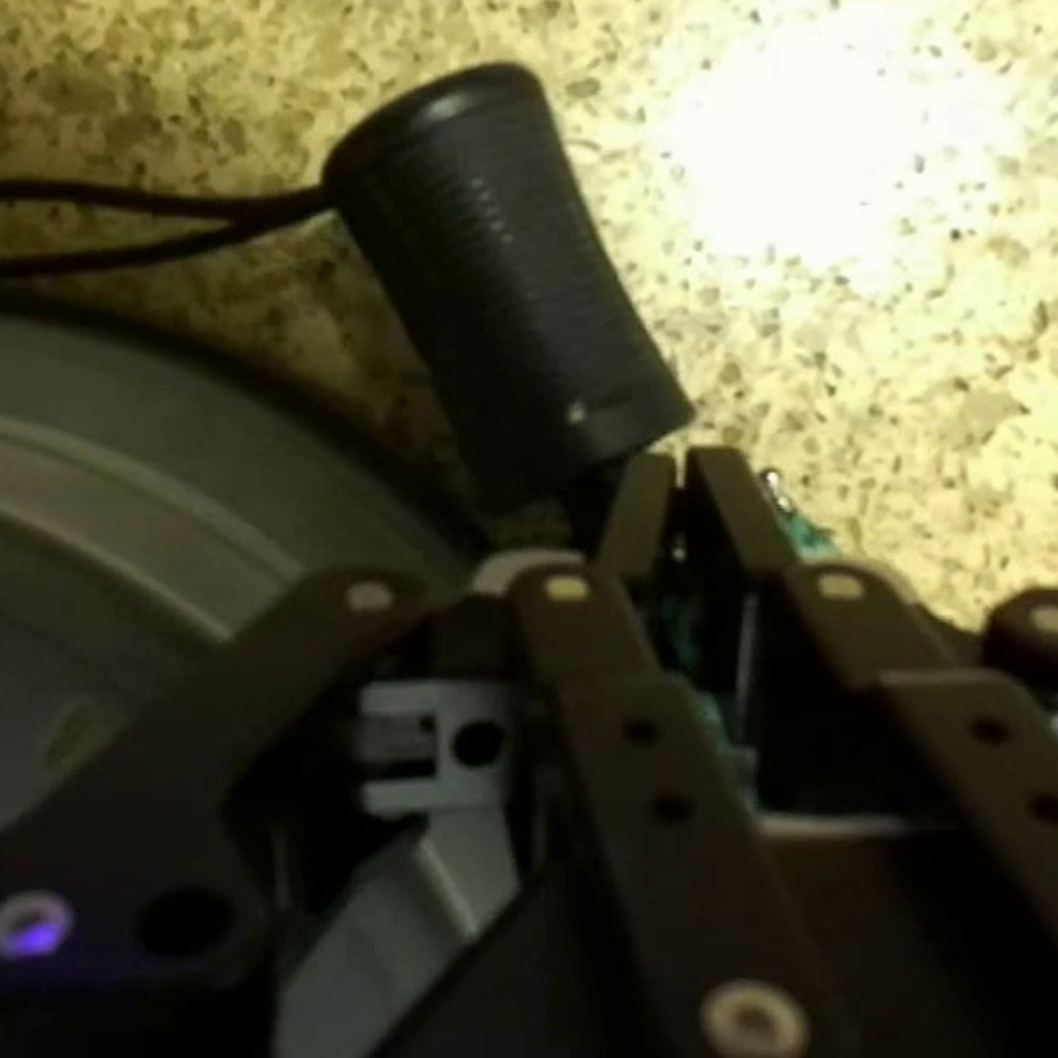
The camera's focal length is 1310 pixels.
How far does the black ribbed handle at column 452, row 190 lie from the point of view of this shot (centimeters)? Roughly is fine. 17 centimeters
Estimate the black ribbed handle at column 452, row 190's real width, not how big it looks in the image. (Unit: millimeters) 29 millimeters
